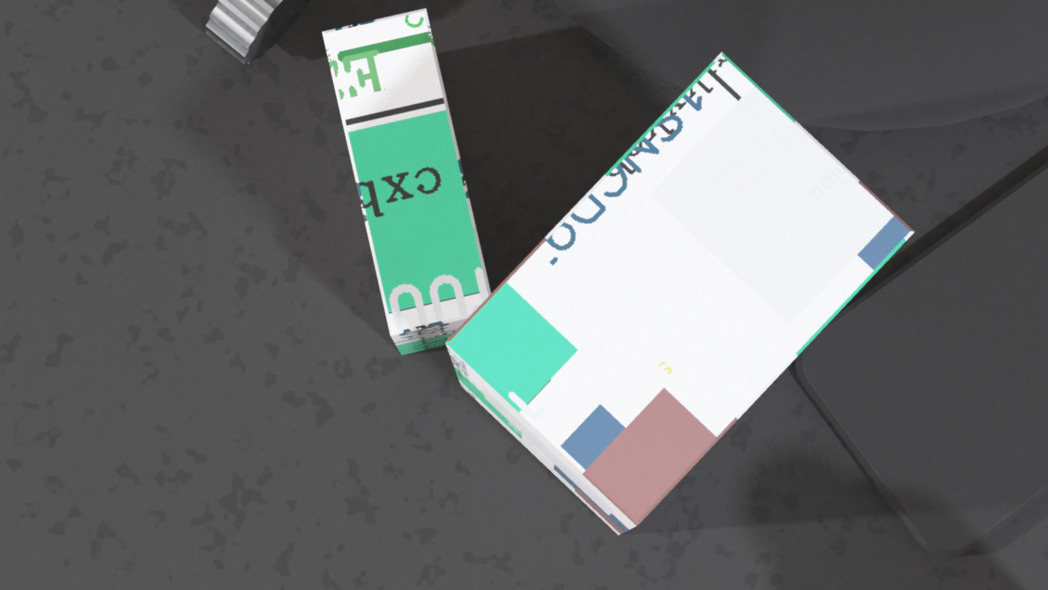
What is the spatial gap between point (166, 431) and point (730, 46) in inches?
7.69

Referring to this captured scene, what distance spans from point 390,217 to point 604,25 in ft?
0.327

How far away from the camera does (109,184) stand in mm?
882

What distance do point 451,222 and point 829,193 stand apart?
5.08 inches

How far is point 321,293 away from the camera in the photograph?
2.882ft

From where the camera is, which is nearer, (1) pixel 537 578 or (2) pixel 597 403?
(2) pixel 597 403

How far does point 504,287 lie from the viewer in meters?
0.715

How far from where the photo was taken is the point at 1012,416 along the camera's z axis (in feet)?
2.843

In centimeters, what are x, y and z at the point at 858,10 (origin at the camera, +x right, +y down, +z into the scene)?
(9.6, -8.2, 87.6)

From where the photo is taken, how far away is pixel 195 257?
2.886 feet

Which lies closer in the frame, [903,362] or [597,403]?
[597,403]

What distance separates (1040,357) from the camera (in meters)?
0.868

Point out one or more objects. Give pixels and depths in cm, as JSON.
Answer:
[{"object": "box", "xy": [673, 295], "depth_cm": 71.5}]

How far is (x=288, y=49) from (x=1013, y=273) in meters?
0.218

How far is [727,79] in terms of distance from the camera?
720mm

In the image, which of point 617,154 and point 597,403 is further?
point 617,154

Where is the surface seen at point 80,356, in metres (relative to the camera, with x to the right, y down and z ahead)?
(-0.127, 0.018, 0.877)

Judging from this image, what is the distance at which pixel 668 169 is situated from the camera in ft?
2.354
